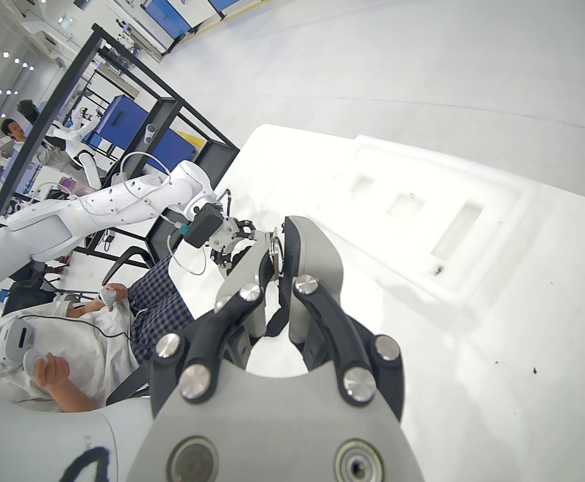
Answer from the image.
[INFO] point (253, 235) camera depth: 44 centimetres
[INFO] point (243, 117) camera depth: 201 centimetres
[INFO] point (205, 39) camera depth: 367 centimetres
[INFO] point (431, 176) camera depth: 35 centimetres
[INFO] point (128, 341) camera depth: 71 centimetres
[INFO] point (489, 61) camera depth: 97 centimetres
